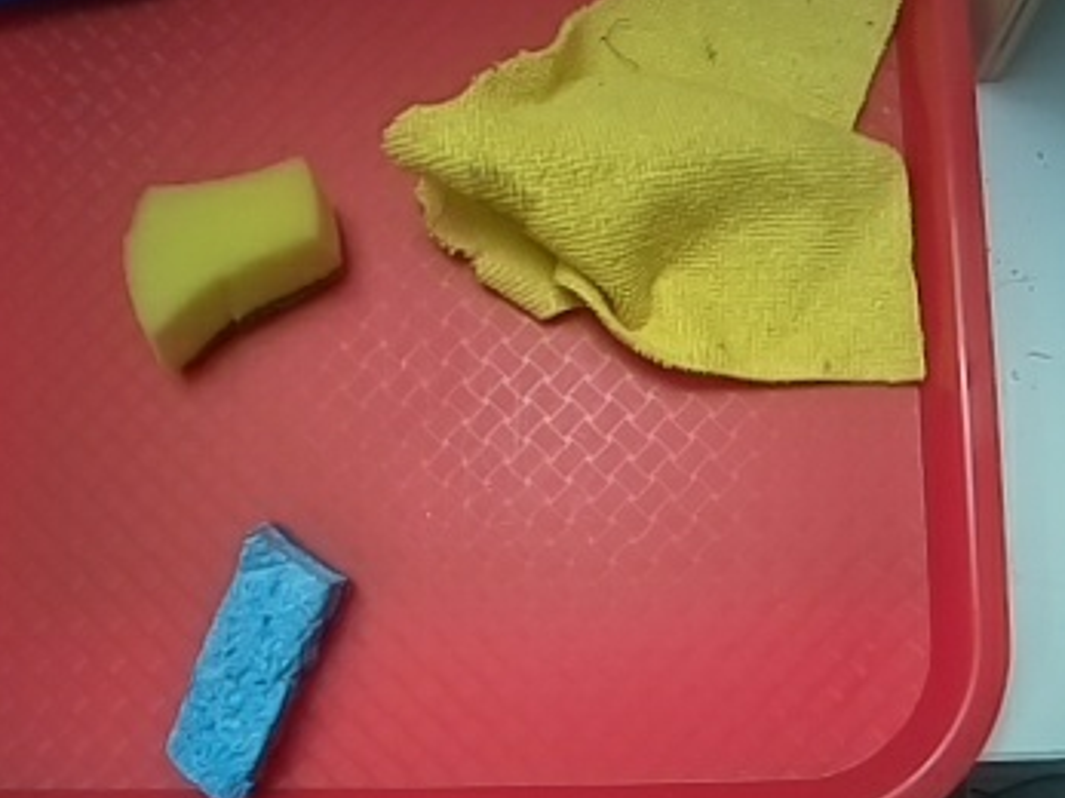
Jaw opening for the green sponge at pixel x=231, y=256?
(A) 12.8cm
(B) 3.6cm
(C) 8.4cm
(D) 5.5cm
(B) 3.6cm
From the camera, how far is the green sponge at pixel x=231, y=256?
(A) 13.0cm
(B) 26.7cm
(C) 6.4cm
(B) 26.7cm
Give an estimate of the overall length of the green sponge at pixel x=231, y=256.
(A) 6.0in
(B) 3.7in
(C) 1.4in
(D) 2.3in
(D) 2.3in
